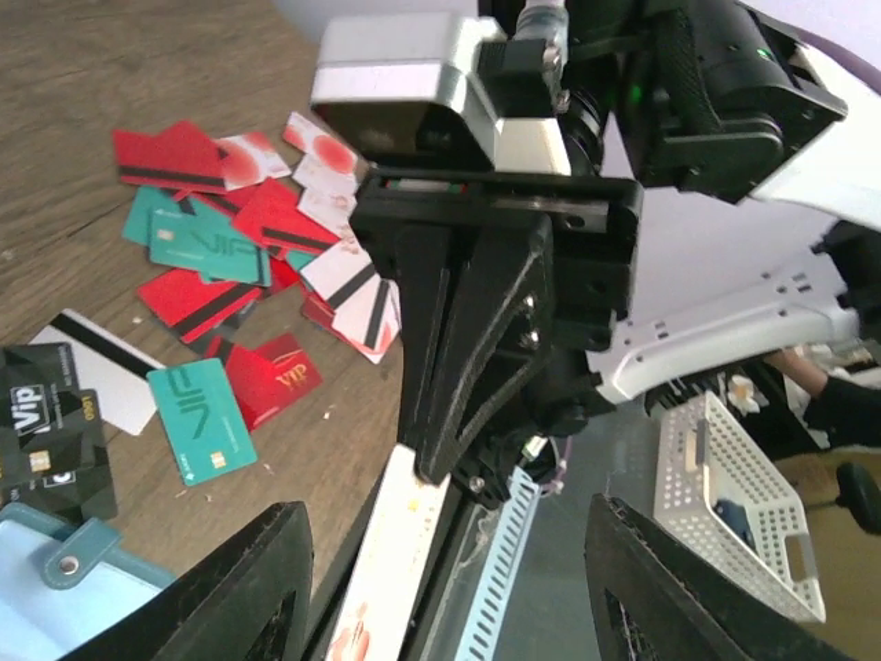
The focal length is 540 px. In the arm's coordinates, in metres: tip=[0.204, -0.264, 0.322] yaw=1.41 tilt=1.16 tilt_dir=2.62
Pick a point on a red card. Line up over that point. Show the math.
Red card: at (190, 306)
Spot straight below the gripper: (92, 645)
Offset right in the picture ≈ -0.007 m (as if seen from straight overhead; perspective puts the point's pixel right of the landing spot)
Offset up in the picture ≈ 0.230 m
Picture right, in the arm's axes = (cos(yaw), sin(yaw)) = (cos(1.41), sin(1.41)) = (0.160, 0.987)
Picture up, in the arm's axes = (-sin(yaw), cos(yaw)) = (-0.987, 0.160)
Move = offset right · picture right + offset up · picture up = -0.007 · (0.160, 0.987) + 0.230 · (-0.987, 0.160) = (-0.228, 0.030) m
Goal = tip + move = (0.204, -0.264) + (-0.228, 0.030) = (-0.024, -0.234) m
Length of the move = √((-0.228)² + 0.030²) = 0.230 m
Lined up before the move (within 0.02 m)? 0.230 ≥ 0.02, so no
